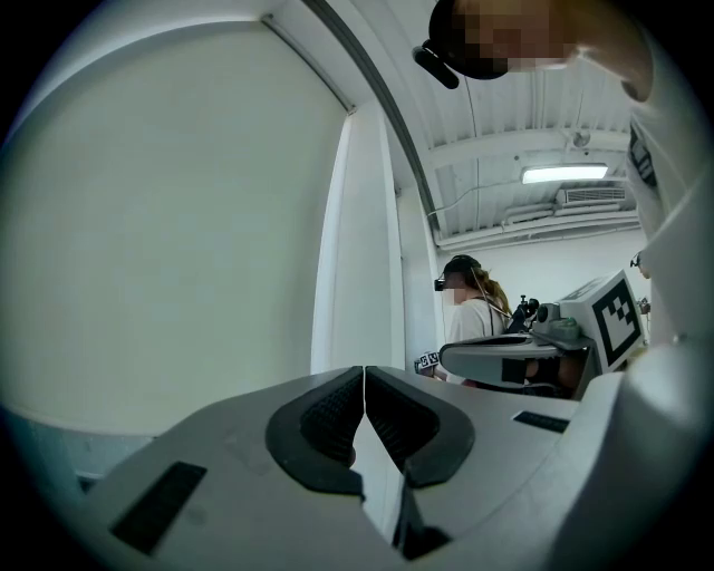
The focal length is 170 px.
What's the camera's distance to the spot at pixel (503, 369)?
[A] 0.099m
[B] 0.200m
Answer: A
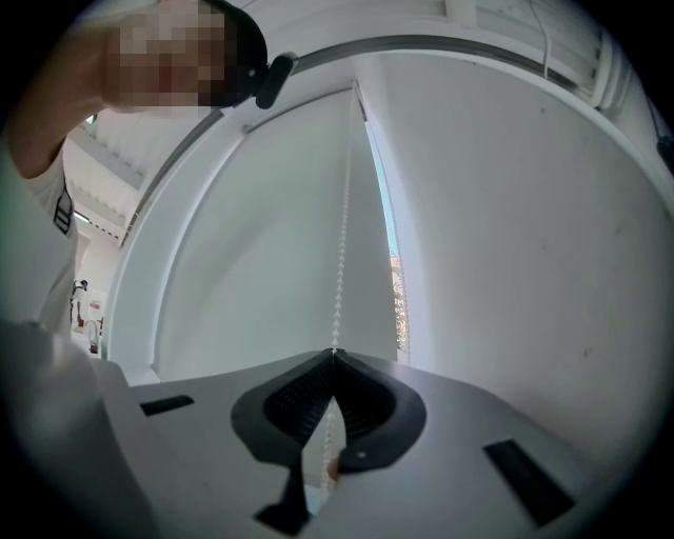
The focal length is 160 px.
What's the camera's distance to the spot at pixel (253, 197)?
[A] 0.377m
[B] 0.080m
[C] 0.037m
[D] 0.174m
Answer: A
